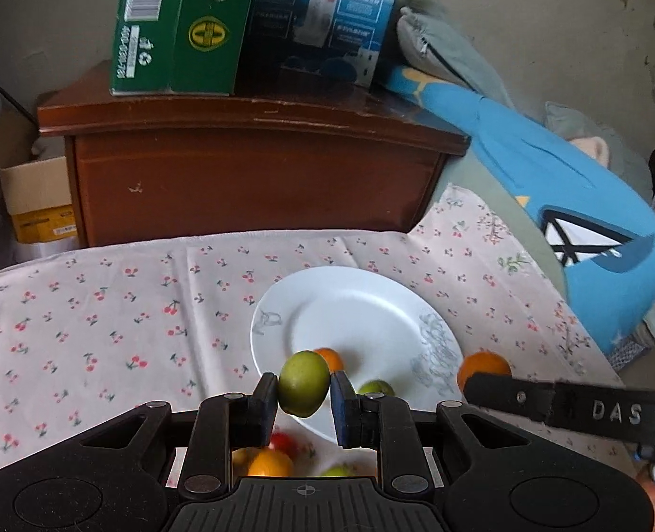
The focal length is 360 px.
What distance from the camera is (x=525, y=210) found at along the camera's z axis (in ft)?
1.18

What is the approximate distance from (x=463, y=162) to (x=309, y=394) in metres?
0.41

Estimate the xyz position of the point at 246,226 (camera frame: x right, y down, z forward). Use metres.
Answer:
(-0.094, -0.047, 0.404)

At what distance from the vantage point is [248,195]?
377 millimetres

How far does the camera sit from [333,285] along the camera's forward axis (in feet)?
1.20

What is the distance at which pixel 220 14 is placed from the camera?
0.762 feet

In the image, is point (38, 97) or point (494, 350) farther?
point (38, 97)

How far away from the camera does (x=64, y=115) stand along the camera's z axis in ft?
0.73

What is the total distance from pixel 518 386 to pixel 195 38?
1.080 feet

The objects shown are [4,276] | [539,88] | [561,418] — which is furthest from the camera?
[539,88]

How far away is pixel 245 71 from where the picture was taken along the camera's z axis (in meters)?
0.44

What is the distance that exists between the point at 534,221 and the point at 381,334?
0.22 metres

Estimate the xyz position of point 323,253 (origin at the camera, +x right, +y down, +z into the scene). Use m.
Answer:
(-0.005, -0.014, 0.420)

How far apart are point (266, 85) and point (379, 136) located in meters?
0.14

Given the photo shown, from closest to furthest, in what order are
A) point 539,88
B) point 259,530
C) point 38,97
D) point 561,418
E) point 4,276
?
point 259,530 → point 561,418 → point 4,276 → point 38,97 → point 539,88

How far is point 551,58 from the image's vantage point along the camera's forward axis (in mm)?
814

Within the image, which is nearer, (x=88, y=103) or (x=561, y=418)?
(x=561, y=418)

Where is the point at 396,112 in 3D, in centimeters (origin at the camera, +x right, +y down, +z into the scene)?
(8.5, -18.7, 39.8)

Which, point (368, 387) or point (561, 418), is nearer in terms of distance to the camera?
point (561, 418)

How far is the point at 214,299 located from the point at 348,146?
0.22m

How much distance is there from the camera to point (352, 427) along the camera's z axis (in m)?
0.10

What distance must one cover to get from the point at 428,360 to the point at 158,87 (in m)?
0.35

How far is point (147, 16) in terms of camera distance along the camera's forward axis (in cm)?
21.0
